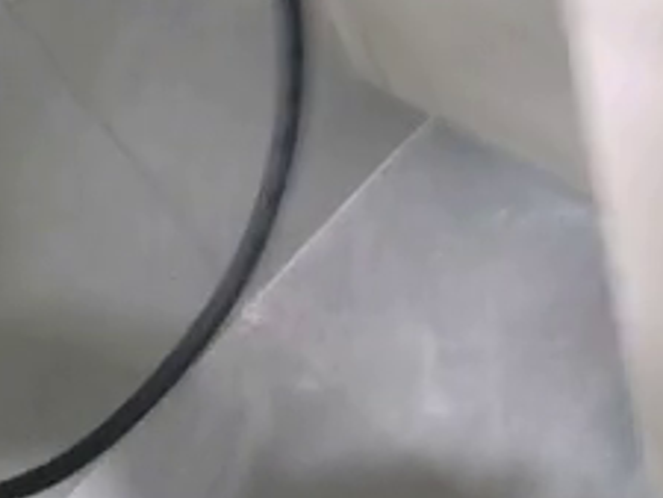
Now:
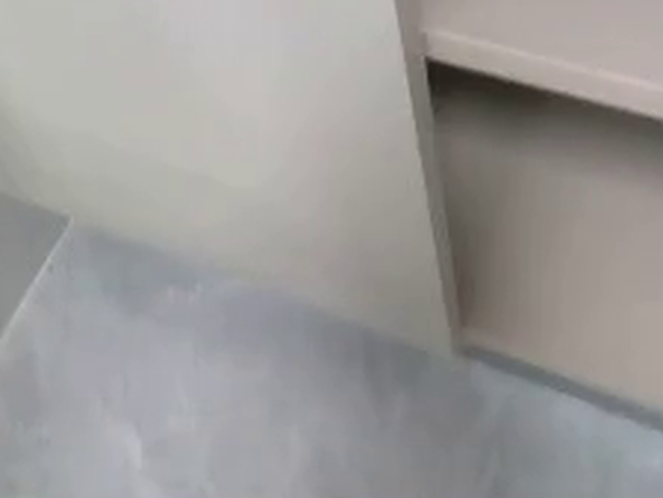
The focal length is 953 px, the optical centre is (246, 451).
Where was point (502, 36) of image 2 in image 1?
out of view
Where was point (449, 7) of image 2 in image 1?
out of view
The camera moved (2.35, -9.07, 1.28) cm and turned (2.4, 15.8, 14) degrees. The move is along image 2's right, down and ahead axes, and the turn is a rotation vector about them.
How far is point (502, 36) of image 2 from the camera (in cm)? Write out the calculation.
Match in image 1: out of view, so can't triangulate
Depth by eye ≈ 38.5 cm
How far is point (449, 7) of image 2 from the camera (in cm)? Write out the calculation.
Match in image 1: out of view, so can't triangulate
Depth by eye ≈ 39.3 cm
